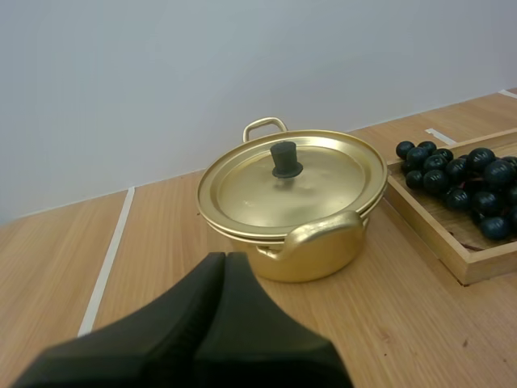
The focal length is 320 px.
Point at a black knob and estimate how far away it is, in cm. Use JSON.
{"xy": [287, 167], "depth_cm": 27.3}
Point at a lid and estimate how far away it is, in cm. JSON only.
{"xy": [254, 196], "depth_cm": 26.8}
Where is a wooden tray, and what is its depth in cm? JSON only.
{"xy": [446, 230], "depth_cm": 25.7}
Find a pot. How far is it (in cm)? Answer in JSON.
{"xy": [292, 196], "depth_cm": 25.6}
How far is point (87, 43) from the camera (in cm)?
37.7
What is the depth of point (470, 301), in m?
0.229
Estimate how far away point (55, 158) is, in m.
0.443
